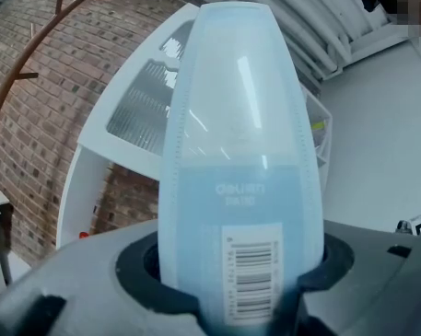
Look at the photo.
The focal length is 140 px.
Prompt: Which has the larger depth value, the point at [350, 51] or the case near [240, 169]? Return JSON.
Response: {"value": "point at [350, 51]"}

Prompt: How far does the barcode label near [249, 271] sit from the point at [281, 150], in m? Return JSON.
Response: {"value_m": 0.062}

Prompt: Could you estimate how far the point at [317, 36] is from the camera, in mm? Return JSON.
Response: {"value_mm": 624}

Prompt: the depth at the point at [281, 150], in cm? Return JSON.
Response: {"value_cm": 6.4}

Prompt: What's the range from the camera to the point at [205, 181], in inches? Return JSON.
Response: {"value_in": 2.7}

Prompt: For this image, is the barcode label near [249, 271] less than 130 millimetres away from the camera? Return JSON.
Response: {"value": true}

